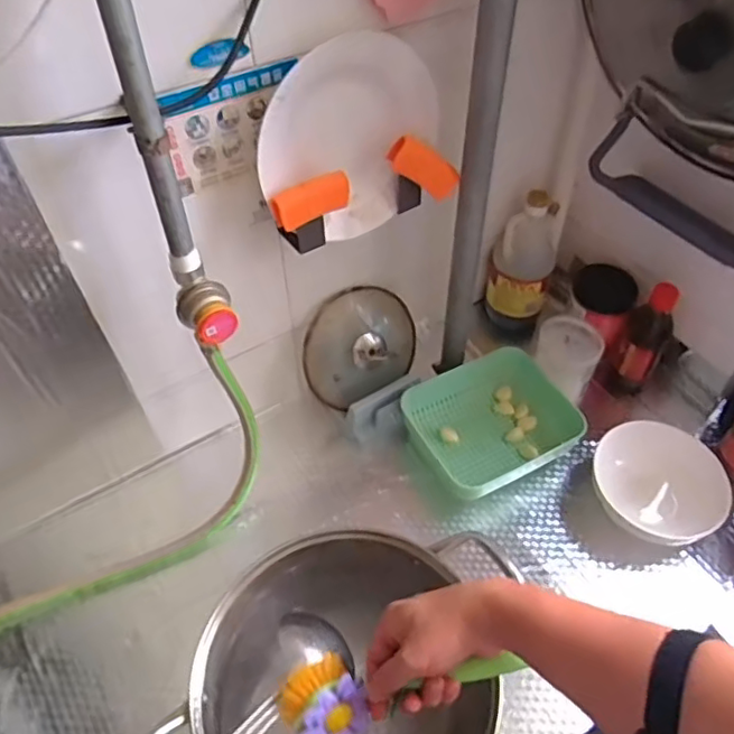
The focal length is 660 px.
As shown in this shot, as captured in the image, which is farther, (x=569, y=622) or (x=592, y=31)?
(x=592, y=31)

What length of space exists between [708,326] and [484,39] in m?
0.48

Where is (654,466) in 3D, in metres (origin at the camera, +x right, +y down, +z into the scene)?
(0.353, 0.121, 0.786)

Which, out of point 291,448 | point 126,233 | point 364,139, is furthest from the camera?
point 291,448

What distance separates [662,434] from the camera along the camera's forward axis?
788 mm

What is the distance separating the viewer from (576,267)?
3.200 ft

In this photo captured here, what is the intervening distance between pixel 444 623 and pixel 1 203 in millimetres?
604

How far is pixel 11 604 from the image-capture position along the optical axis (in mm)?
730

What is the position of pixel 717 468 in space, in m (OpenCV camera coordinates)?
(0.414, 0.119, 0.755)

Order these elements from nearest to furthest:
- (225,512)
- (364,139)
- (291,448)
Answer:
(364,139) → (225,512) → (291,448)

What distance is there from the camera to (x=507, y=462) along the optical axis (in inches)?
32.41

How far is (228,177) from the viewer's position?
0.62m

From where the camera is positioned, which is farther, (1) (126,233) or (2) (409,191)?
(2) (409,191)

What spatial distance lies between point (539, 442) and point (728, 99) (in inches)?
17.91

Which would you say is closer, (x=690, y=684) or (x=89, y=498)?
(x=690, y=684)

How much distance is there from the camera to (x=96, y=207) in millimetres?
560

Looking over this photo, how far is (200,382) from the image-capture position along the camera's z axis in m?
0.77

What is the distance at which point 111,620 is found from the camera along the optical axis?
0.72m

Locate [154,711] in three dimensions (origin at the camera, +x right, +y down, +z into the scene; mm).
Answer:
(-208, 339, 664)

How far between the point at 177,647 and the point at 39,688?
137 mm

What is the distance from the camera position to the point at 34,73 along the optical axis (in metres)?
0.47

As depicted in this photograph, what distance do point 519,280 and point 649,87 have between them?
307mm

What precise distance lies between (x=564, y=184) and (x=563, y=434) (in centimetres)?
33.2
